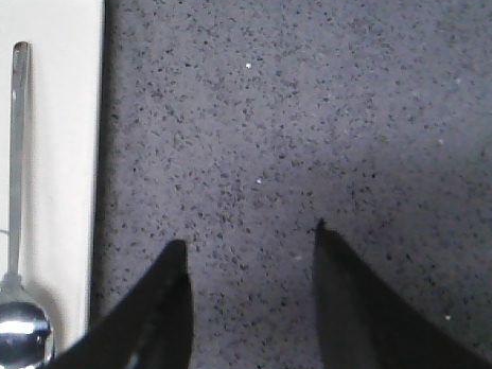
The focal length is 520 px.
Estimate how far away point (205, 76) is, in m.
0.29
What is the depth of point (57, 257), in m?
0.26
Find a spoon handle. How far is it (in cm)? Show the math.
Pixel: (20, 50)
Endpoints: (12, 275), (22, 43)
Span in pixels = sqrt((22 - 12)**2 + (275 - 43)**2) = 232 px
Physical span ~ 12.8 cm
Distance = focal length * physical span / span in pixels = 520 * 12.8 / 232 = 28.7 cm
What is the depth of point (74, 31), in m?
0.30
